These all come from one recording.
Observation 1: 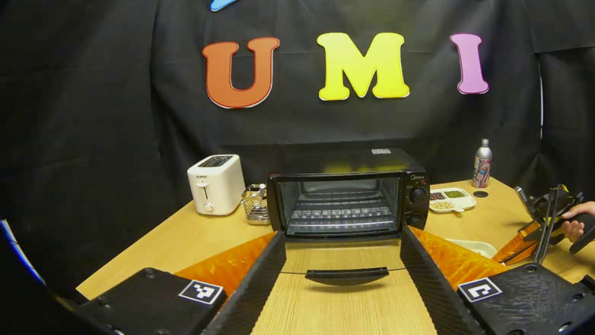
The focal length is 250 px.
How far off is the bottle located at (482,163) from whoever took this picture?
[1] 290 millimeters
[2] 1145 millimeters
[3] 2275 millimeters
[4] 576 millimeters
[4]

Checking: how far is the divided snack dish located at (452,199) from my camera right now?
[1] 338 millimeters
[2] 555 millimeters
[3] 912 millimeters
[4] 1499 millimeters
[2]

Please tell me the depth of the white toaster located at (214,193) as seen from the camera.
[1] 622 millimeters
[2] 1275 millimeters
[1]

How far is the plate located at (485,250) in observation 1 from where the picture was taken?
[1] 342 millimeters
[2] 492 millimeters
[1]

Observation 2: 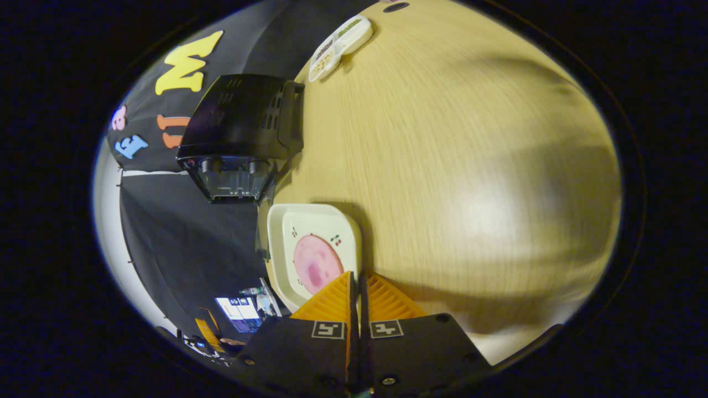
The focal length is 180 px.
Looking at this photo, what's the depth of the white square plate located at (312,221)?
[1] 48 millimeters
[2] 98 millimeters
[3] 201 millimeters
[3]

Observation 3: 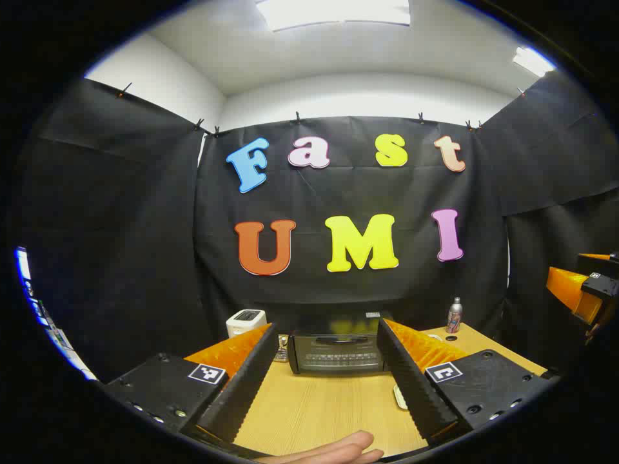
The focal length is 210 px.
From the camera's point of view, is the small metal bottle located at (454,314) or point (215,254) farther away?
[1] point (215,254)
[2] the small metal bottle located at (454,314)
[1]

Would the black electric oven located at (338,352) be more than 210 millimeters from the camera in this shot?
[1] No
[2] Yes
[2]

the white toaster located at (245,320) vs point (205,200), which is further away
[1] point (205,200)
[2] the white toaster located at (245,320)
[1]

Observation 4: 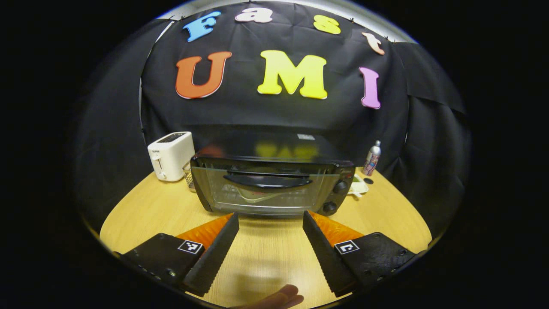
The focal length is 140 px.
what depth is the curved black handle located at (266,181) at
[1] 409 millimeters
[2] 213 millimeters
[2]

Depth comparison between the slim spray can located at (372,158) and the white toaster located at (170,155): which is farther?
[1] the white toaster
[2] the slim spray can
[2]

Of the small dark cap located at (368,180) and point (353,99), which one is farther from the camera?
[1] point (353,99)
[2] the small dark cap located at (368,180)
[1]

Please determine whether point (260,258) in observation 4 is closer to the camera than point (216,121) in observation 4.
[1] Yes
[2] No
[1]

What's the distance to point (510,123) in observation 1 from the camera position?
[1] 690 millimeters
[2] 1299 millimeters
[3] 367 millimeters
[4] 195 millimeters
[1]

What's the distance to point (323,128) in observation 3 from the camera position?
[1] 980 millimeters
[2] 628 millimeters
[1]

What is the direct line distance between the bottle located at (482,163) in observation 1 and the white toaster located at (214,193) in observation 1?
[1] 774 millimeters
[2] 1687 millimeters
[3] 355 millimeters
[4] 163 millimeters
[1]

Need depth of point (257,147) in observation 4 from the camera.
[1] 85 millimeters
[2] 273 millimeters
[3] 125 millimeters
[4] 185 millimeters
[2]

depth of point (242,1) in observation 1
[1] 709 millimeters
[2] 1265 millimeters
[1]

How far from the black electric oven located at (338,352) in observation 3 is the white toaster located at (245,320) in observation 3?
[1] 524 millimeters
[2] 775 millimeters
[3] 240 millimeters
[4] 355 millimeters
[4]

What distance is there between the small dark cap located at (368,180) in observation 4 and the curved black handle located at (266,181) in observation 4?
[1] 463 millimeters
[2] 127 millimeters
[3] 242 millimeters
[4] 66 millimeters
[1]

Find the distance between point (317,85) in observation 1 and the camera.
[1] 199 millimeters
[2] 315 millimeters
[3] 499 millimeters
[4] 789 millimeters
[4]

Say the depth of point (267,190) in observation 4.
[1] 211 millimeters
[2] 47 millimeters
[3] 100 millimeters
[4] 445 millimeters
[1]

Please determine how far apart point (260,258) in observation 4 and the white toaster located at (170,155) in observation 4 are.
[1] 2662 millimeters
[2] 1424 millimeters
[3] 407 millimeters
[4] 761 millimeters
[3]

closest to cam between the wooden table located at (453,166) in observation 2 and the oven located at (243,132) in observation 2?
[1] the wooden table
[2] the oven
[1]

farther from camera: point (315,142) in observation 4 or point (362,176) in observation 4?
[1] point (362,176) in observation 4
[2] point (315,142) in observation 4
[1]

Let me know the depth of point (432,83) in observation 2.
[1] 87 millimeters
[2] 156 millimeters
[1]

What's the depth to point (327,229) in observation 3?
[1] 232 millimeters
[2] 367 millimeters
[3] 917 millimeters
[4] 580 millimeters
[3]

